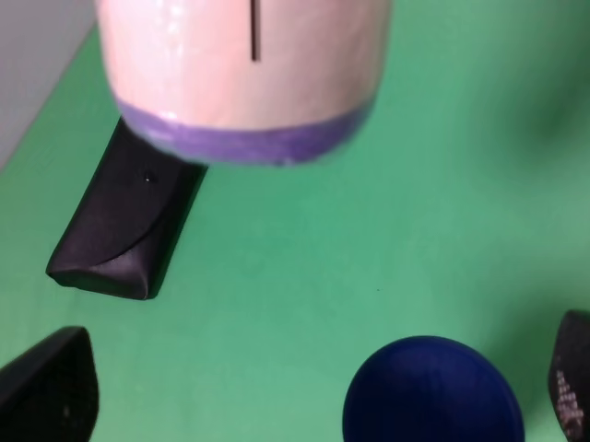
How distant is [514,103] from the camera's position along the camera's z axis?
1.235 feet

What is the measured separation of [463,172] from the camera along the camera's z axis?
0.366m

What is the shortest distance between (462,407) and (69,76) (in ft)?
1.522

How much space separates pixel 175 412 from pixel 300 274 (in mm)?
118

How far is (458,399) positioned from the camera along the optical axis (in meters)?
0.164

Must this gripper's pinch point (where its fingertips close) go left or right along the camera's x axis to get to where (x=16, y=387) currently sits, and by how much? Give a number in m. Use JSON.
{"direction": "left", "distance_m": 0.052}

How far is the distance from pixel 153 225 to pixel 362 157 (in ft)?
0.502

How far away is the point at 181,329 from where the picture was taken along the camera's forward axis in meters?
0.380

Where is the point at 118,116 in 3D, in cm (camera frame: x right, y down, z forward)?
(-15.2, -9.0, 47.0)

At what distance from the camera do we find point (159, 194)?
393 millimetres

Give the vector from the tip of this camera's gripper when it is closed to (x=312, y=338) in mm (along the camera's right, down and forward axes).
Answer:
(5, 41, 226)

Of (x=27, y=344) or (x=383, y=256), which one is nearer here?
(x=383, y=256)

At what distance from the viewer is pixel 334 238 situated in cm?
37.3

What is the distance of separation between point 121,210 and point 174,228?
3.9cm

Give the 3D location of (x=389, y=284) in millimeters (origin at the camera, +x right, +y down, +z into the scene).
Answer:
(56, 38, 351)

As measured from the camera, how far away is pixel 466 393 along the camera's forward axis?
6.45 inches

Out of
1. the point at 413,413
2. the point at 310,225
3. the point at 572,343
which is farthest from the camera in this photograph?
the point at 310,225

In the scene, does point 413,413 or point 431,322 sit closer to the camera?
point 413,413

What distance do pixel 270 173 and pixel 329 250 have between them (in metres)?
0.077

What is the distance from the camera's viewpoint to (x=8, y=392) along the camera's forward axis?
0.310 feet

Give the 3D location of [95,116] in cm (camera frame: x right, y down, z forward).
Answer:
(-17.4, -9.2, 47.8)

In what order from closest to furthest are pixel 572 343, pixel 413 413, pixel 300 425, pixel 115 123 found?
pixel 572 343 → pixel 413 413 → pixel 300 425 → pixel 115 123

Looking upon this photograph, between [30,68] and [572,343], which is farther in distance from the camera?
[30,68]

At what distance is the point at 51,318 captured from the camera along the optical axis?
416mm

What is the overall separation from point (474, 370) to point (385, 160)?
0.237 meters

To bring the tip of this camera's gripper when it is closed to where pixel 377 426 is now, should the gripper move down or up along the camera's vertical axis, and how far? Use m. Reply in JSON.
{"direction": "down", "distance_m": 0.030}

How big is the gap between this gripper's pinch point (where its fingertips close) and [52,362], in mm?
53
